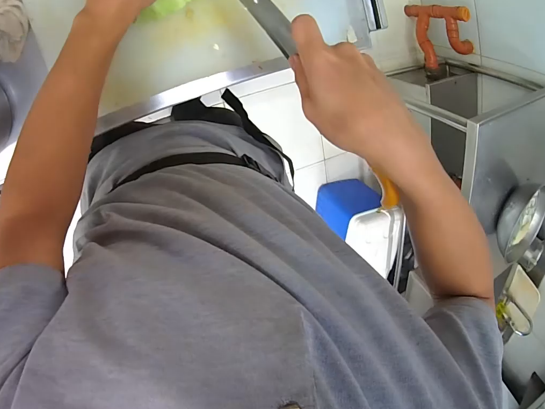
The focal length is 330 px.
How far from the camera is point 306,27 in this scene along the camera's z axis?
0.232 metres

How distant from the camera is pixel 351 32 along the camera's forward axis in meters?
0.434

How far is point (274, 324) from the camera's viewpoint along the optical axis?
0.584 feet

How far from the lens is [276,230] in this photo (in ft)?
0.881

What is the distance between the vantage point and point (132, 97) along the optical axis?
34.2 centimetres

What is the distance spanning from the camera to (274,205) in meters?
0.311

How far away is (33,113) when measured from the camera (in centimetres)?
22.5

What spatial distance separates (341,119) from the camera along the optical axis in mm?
229

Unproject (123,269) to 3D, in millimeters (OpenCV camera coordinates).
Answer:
(-101, 45, 208)

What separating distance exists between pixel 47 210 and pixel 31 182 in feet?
0.094

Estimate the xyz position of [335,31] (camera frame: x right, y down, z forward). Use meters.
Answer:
(0.100, -0.238, 0.414)

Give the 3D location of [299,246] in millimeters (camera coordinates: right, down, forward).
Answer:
(21, 32, 250)

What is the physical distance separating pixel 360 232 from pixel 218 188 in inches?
46.72

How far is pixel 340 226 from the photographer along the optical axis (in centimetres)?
142.6
